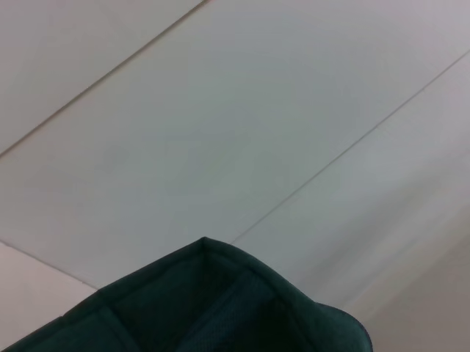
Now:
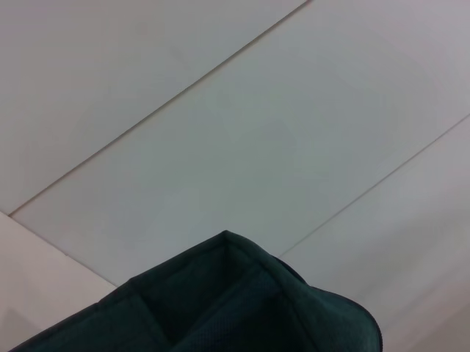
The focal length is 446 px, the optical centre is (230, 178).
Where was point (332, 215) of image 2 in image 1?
[297, 189]
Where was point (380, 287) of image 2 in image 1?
[346, 256]
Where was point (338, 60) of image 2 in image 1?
[300, 24]
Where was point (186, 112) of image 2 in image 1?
[135, 84]
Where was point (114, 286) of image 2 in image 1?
[67, 274]
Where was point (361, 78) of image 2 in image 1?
[324, 44]
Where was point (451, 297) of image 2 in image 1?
[415, 261]
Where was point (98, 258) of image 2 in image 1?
[47, 246]
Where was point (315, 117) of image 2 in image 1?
[277, 87]
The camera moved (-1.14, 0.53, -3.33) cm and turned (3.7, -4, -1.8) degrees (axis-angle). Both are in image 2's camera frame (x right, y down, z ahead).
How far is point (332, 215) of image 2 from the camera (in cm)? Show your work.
In image 1: (297, 189)
Lens distortion: small
With the camera's turn undone = (297, 189) rotated by (-3.7, 4, 1.8) degrees = (329, 221)
Parallax in y = 221 - 215 = 6 px, too small to triangulate
Depth ≈ 72.2 cm
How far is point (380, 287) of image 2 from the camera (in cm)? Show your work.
In image 1: (346, 256)
Lens distortion: small
With the camera's turn undone = (346, 256) rotated by (-3.7, 4, 1.8) degrees = (379, 292)
Parallax in y = 292 - 287 = 5 px, too small to triangulate
Depth ≈ 103.2 cm
